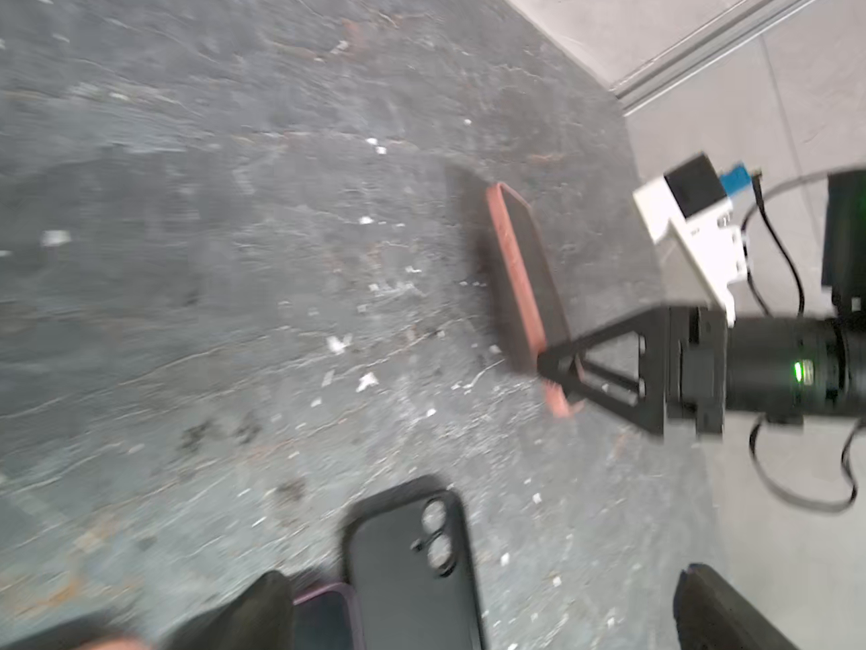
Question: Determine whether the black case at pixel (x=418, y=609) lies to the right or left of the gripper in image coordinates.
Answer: left

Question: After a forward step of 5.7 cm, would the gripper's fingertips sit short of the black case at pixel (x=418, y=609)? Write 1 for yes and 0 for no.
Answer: 1

